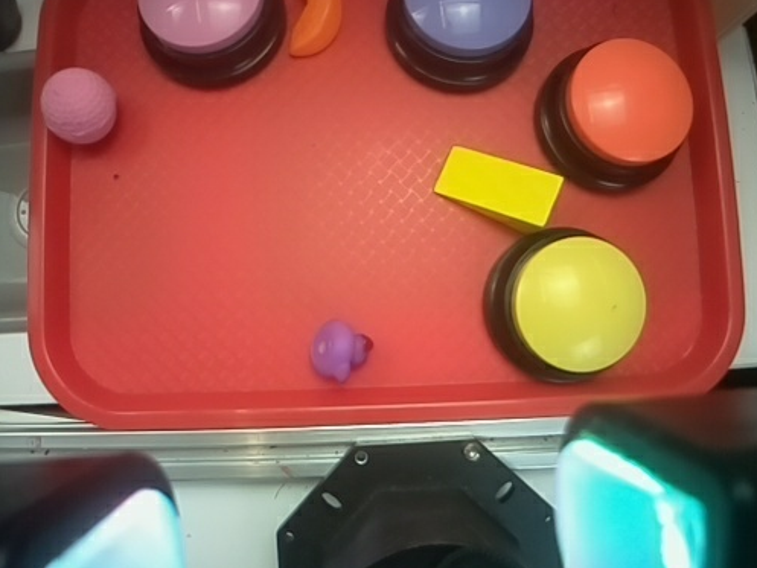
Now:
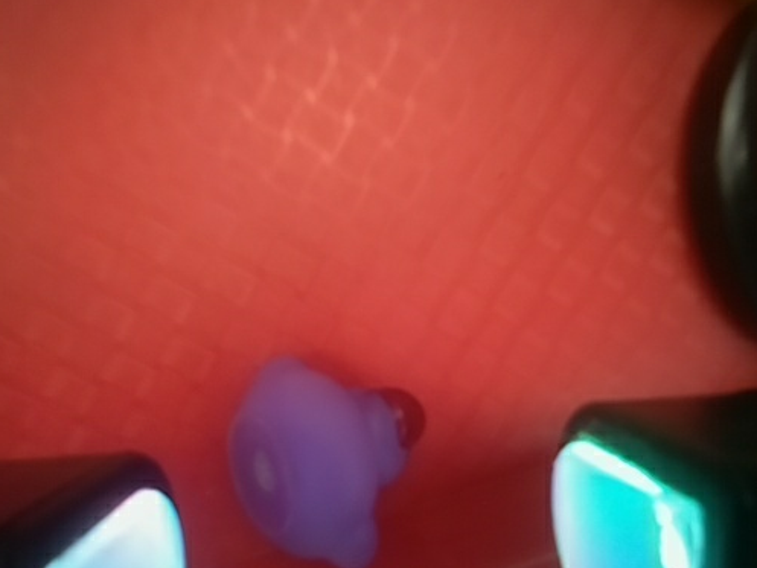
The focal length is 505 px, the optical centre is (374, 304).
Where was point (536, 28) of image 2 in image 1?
[440, 234]
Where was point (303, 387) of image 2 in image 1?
[338, 326]
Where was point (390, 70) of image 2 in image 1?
[388, 239]
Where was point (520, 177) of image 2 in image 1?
[424, 281]
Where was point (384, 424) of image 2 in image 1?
[359, 343]
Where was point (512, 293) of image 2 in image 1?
[414, 319]
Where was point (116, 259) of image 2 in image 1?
[289, 278]
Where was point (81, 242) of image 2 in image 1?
[280, 271]
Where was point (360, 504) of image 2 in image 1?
[346, 360]
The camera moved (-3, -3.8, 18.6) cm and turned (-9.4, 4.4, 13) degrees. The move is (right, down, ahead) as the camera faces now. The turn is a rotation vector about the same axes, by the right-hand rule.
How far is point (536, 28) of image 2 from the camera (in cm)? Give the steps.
Same point in image 1: (440, 234)
Lens distortion: too large to triangulate
Depth ~ 9.4 cm
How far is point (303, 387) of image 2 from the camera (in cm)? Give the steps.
Same point in image 1: (338, 326)
Lens distortion: small
Corrected for the turn = (338, 326) rotated by (9.4, -4.4, -13) degrees = (295, 255)
Disparity in y = 255 - 387 = -132 px
Pixels from centre = 255 - 304 = -49 px
Depth = (focal length * move down - pixels from centre * move ahead) / disparity = (505 * (-3.8) - (-49) * 18.6) / (-132) = (-1919 - (-911.4)) / (-132) = -1007.6 / (-132) = 7.6 cm
